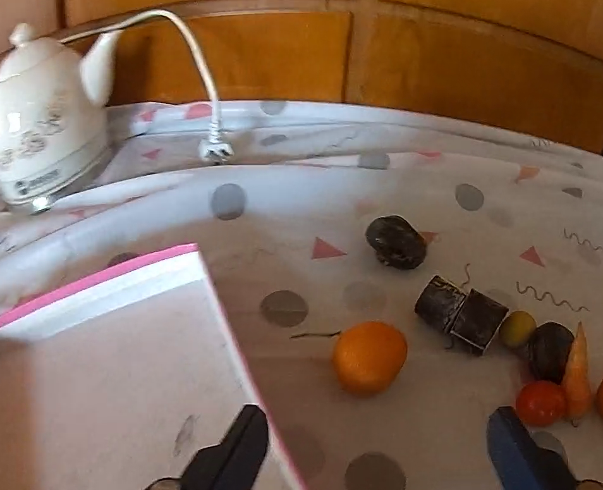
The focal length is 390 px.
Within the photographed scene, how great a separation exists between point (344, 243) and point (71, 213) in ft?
0.815

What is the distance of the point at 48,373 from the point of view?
20.0 cm

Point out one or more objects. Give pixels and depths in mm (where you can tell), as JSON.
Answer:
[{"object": "carrot", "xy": [578, 370], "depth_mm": 170}, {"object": "white teapot", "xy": [36, 136]}, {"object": "pink-rimmed white tray", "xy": [96, 297], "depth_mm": 228}, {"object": "tomato", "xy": [542, 403], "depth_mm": 169}, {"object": "dark round fruit", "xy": [396, 241], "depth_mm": 259}]

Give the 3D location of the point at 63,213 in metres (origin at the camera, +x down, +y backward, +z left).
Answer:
(-0.038, -0.316, 0.225)

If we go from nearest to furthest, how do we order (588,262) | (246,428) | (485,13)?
(246,428) → (588,262) → (485,13)

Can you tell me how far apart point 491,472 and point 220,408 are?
0.146m

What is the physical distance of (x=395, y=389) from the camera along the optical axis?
0.198 m

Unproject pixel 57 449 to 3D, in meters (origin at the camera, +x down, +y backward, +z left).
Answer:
(0.103, -0.164, 0.143)

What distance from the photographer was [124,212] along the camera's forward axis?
29.6 centimetres

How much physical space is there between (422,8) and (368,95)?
0.410 ft

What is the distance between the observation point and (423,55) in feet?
1.298

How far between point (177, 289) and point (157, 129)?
0.270 metres

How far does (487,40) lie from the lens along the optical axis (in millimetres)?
370

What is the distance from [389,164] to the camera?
33.8 cm

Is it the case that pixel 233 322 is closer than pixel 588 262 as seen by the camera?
Yes

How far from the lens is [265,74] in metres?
0.427

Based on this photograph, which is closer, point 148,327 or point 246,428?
point 246,428

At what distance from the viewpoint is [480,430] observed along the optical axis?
6.92 inches
